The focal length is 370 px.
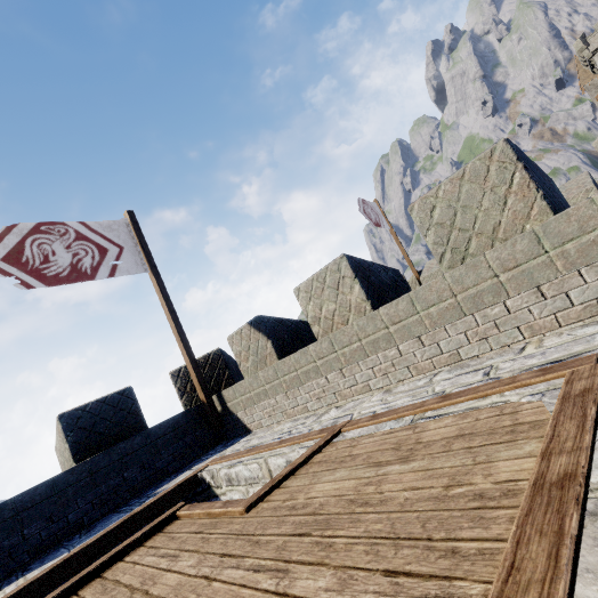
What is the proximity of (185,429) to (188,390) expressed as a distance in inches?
42.2

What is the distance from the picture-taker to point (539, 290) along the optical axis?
11.5 ft

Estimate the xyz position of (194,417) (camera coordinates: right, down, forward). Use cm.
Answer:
(-226, 257, 841)

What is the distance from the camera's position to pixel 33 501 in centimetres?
643

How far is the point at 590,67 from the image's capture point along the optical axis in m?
52.5

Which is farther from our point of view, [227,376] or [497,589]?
[227,376]

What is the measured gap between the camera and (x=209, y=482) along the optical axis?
6.11 meters

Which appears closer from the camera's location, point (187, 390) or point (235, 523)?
point (235, 523)

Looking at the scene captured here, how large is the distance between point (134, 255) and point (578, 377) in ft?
28.0

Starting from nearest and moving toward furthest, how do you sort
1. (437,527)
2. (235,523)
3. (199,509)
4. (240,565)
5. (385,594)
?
(385,594), (437,527), (240,565), (235,523), (199,509)

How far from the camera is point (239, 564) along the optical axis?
2359 mm

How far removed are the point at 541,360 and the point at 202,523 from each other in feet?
11.0

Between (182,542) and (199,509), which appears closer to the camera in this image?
(182,542)

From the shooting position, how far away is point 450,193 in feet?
13.5

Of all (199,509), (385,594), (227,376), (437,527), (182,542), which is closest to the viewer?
(385,594)

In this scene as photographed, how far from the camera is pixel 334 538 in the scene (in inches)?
80.5

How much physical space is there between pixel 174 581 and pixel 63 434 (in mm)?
5805

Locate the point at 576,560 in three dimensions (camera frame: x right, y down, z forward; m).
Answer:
(0.86, 0.80, 1.11)

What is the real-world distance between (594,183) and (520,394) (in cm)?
1109

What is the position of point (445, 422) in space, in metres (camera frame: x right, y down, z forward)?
(1.13, 0.94, 2.77)

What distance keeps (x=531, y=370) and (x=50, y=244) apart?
27.5 ft

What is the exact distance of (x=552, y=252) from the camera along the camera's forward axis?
3.33 m

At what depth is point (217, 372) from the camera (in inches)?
357
